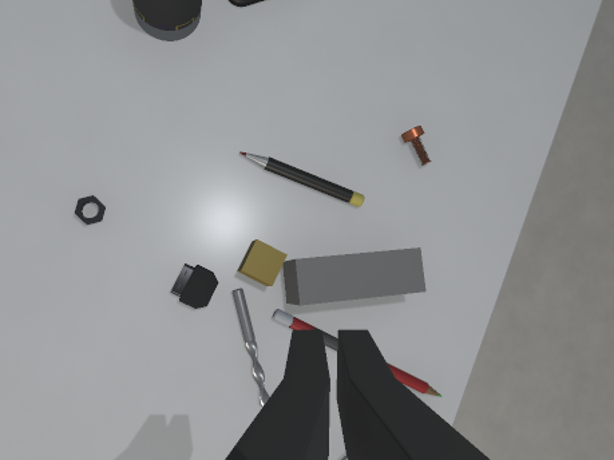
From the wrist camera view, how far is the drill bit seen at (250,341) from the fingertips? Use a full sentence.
The gap from the gripper tips to the drill bit seen at (250,341) is around 22.8 centimeters.

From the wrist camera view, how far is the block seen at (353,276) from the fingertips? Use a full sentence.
The gap from the gripper tips to the block seen at (353,276) is around 20.9 centimeters.

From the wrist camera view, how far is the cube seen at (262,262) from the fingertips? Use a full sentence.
The gap from the gripper tips to the cube seen at (262,262) is around 21.3 centimeters.

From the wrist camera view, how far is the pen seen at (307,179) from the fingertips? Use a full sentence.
The gap from the gripper tips to the pen seen at (307,179) is around 24.5 centimeters.

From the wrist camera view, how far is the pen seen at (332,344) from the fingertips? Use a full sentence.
The gap from the gripper tips to the pen seen at (332,344) is around 23.6 centimeters.

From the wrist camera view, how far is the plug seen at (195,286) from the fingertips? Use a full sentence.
The gap from the gripper tips to the plug seen at (195,286) is around 22.4 centimeters.

